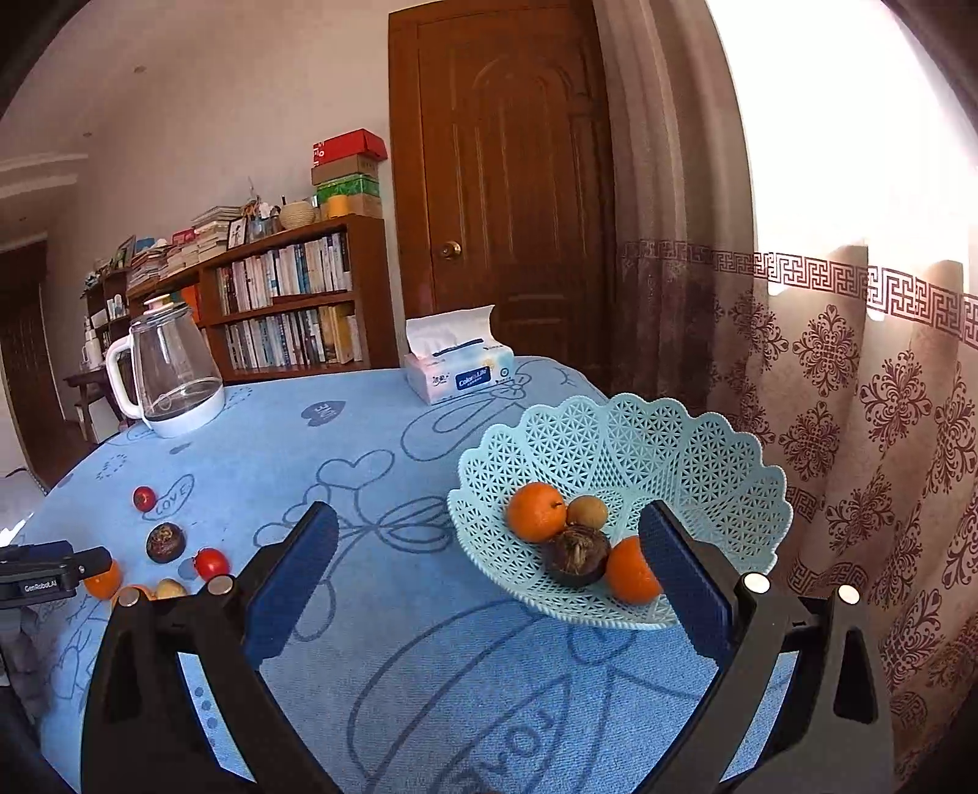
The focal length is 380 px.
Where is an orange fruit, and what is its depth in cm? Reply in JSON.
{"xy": [535, 511], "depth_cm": 22.7}
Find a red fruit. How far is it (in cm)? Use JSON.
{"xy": [208, 560], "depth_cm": 19.8}
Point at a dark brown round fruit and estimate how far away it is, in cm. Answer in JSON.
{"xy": [575, 555], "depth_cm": 19.9}
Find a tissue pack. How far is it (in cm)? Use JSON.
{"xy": [456, 356], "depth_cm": 47.9}
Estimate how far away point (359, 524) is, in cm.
26.9
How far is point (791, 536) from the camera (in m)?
0.502
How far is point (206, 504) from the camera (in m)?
0.288
